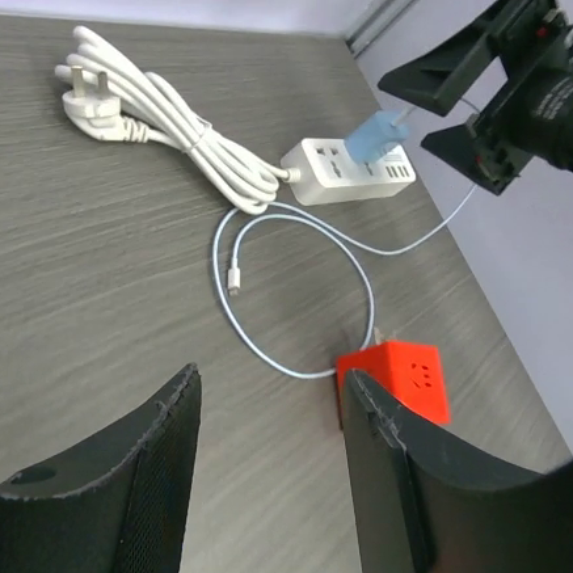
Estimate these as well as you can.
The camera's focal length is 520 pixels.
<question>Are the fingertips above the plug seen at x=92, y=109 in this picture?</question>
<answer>no</answer>
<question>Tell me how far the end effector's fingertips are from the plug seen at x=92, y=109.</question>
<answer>25.9 centimetres</answer>
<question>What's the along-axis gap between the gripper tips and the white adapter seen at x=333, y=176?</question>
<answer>30.0 centimetres</answer>
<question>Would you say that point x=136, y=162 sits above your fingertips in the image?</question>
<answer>yes</answer>
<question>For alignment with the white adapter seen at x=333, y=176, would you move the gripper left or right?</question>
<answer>right</answer>
